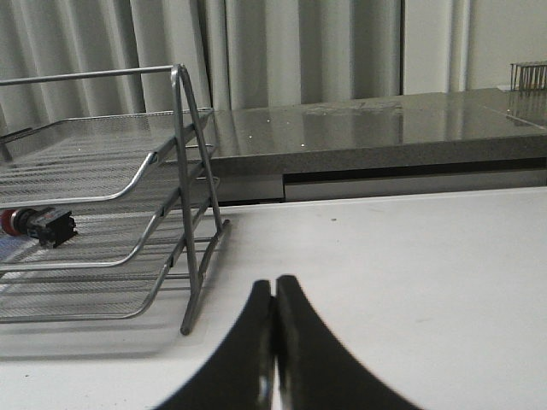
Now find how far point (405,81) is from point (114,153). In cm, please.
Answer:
about 93 centimetres
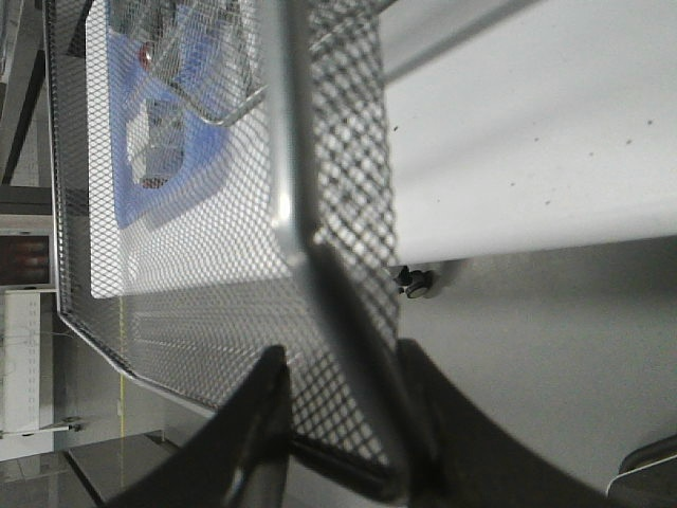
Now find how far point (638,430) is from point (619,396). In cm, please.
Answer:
about 6 centimetres
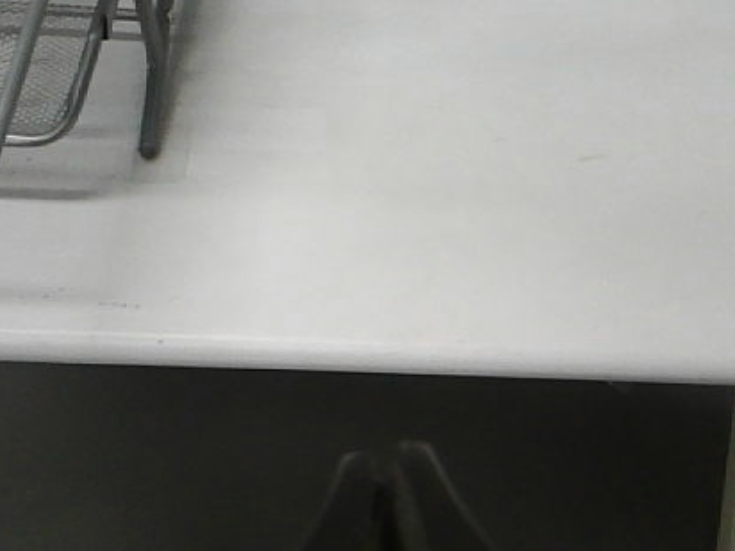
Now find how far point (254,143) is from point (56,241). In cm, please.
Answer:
about 12 centimetres
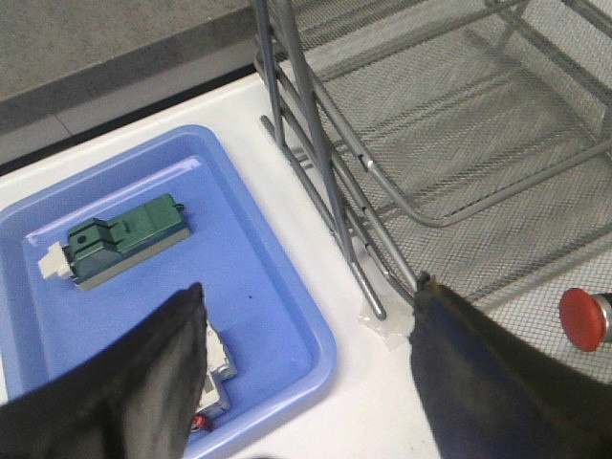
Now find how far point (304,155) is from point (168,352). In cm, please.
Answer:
about 44 centimetres
